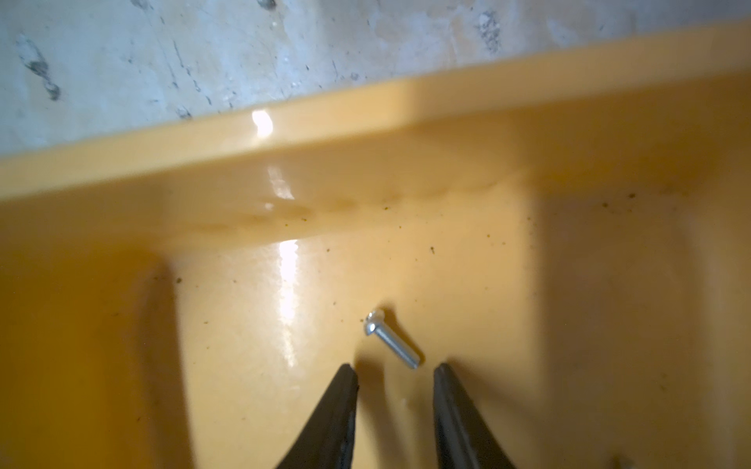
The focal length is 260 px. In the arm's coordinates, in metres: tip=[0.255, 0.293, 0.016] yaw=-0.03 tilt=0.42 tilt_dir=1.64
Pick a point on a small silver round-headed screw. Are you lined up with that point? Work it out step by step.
Small silver round-headed screw: pixel (392, 343)
Where the gripper would land: (381, 375)
Error right in the picture ≈ 0.005 m
Error up in the picture ≈ 0.013 m
Picture right, in the arm's axes = (cos(yaw), sin(yaw)) = (cos(-0.03), sin(-0.03)) = (1.000, -0.030)
Picture up, in the arm's axes = (-sin(yaw), cos(yaw)) = (0.030, 1.000)
Move = error right × picture right + error up × picture up = 0.005 × (1.000, -0.030) + 0.013 × (0.030, 1.000) = (0.005, 0.013) m
Target = tip + move = (0.255, 0.293) + (0.005, 0.013) = (0.260, 0.306) m
Length of the move = √(0.005² + 0.013²) = 0.014 m
Lined up (within 0.02 m)? 0.014 < 0.02, so yes
